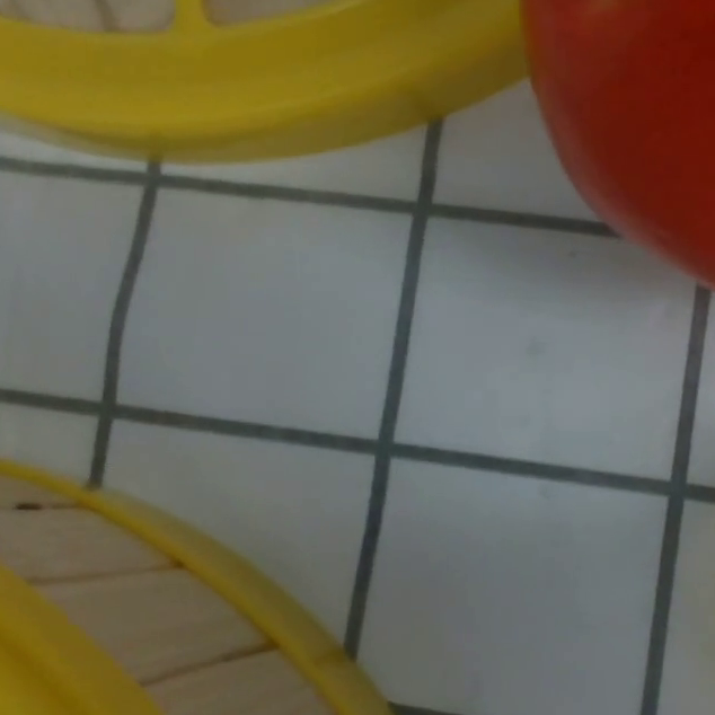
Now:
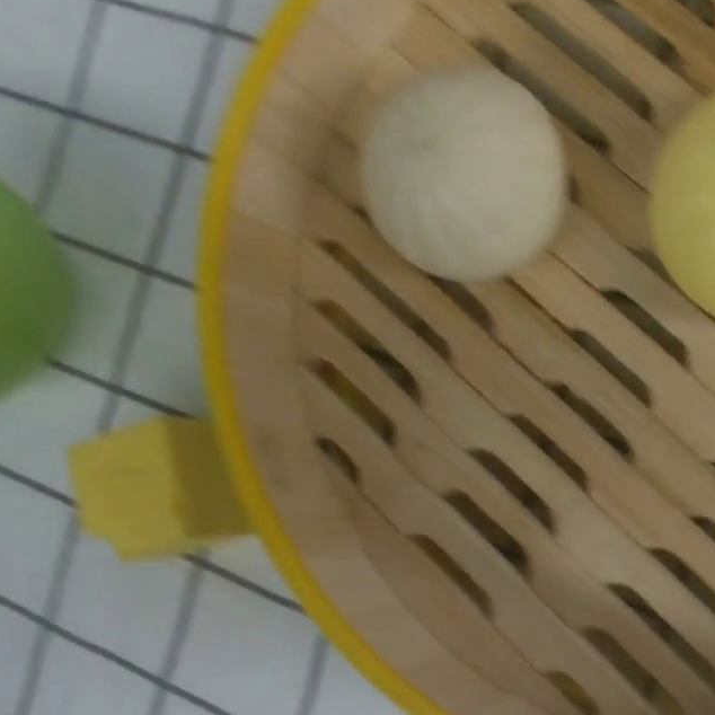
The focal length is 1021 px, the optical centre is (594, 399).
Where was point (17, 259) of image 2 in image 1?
out of view
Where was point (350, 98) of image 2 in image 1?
out of view
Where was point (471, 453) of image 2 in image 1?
out of view
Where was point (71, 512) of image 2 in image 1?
out of view
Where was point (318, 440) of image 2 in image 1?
out of view
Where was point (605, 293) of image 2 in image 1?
out of view
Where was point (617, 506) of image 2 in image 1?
out of view
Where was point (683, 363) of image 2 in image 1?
out of view
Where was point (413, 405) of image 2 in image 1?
out of view
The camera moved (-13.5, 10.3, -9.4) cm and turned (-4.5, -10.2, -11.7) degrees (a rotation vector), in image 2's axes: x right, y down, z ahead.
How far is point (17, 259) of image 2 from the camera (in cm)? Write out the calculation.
Same point in image 1: out of view, so can't triangulate
Estimated depth ~ 31.7 cm
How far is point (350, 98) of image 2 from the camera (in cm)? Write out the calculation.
Same point in image 1: out of view, so can't triangulate
Estimated depth ~ 28.1 cm
